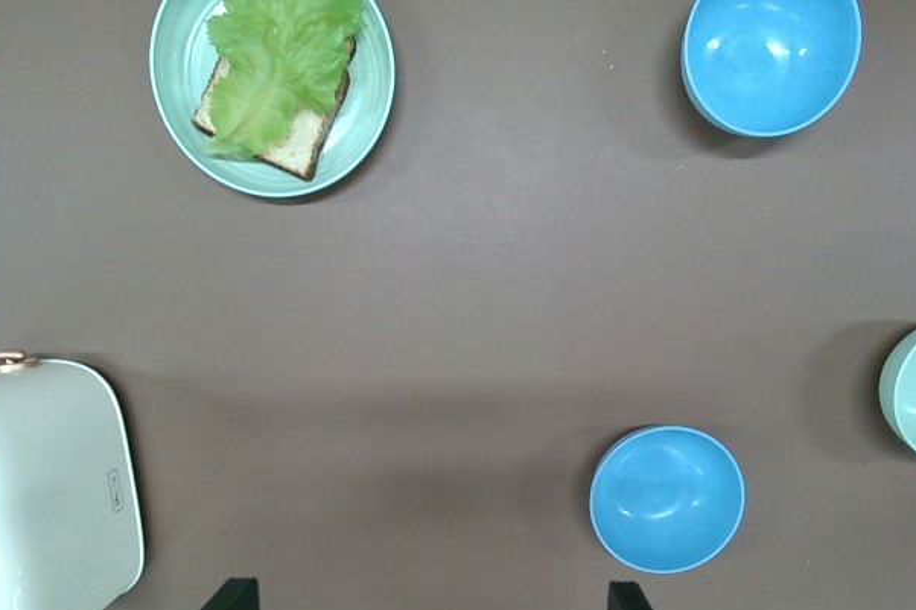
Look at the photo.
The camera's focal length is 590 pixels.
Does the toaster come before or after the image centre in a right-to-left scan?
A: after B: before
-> A
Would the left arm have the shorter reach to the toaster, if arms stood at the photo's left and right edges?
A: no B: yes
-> B
